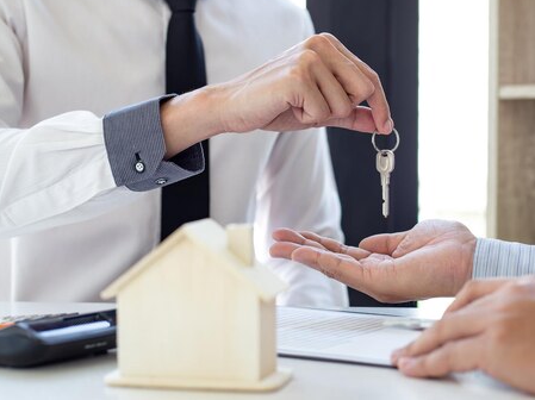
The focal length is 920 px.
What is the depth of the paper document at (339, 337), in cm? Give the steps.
Opposite edges: (276, 317), (420, 333)
Real size ~ 16.1 cm
Apparent size = sqrt((420 - 276)**2 + (333 - 317)**2) = 145 px
Depth = focal length * real size / apparent size = 920 * 16.1 / 145 = 102.2 cm
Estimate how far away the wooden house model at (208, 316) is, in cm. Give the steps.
Opposite edges: (103, 292), (279, 292)
Real size ~ 14.9 cm
Apparent size = 279 - 103 = 176 px
Depth = focal length * real size / apparent size = 920 * 14.9 / 176 = 77.9 cm
